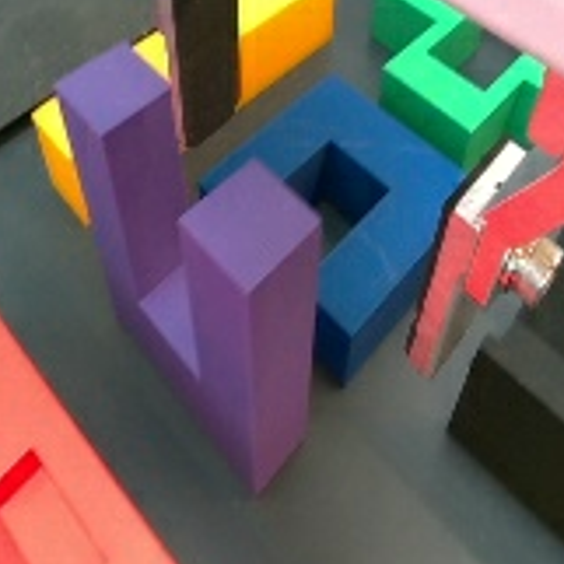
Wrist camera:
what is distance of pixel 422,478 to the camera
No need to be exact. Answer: The depth is 23 centimetres.
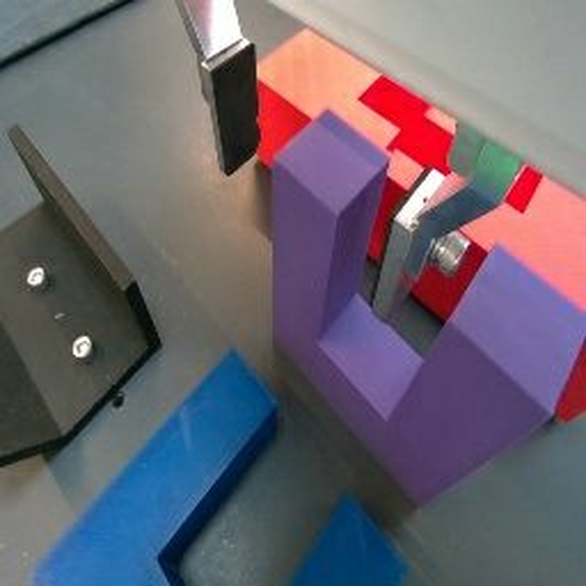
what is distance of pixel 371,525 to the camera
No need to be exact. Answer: The depth is 14 centimetres.
